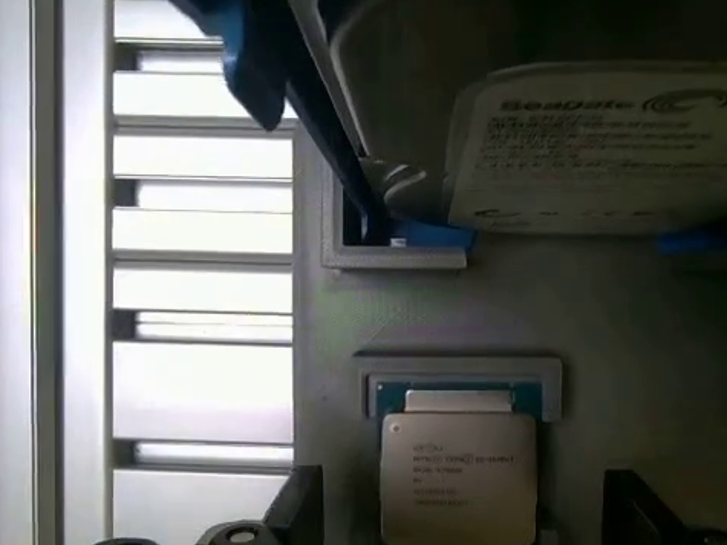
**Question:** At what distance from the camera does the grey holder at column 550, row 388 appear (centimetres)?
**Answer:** The grey holder at column 550, row 388 sits about 15.8 cm away.

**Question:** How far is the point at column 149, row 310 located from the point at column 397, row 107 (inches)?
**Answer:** Estimated: 5.8 in.

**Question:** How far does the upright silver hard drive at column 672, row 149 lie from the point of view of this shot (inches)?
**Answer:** It's roughly 2.9 in from the lens.

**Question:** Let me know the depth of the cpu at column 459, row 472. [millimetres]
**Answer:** I'd say 158 mm.

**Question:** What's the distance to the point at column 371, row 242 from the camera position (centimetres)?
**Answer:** It's about 15.1 cm away.

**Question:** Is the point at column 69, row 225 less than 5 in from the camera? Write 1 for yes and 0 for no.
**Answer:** 0

